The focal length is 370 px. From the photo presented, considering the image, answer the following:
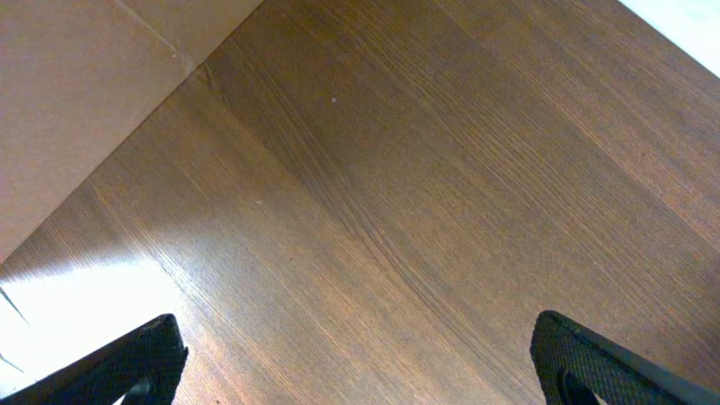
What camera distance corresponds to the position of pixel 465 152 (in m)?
0.43

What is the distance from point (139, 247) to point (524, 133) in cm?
49.8

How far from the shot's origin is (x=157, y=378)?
3.29 inches

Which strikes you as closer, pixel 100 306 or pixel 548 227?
pixel 548 227

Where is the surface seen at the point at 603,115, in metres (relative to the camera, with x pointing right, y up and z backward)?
(0.284, 0.101, -0.422)

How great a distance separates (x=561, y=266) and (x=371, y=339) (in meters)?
0.23

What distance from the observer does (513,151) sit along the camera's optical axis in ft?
1.41

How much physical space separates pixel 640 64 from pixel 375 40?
31.5cm

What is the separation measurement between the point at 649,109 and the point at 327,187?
1.268 ft

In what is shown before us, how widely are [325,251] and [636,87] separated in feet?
1.35

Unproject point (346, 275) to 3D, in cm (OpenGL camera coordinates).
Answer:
(-1.6, -8.7, -43.4)

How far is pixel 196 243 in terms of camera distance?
0.46 metres

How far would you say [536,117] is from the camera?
0.43 metres

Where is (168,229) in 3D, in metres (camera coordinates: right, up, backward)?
(-0.244, -0.035, -0.464)

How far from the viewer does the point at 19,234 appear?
0.47m

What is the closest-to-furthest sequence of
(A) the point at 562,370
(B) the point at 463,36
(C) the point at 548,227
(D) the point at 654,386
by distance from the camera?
(D) the point at 654,386 → (A) the point at 562,370 → (C) the point at 548,227 → (B) the point at 463,36

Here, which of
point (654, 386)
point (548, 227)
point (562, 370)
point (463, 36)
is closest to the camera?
point (654, 386)

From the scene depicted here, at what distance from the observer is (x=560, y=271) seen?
40.9 cm

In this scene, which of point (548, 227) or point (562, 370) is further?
point (548, 227)

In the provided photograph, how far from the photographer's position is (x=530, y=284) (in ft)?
1.35

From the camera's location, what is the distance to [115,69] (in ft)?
1.32

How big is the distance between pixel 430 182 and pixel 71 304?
48.5cm

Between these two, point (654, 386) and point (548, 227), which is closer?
point (654, 386)
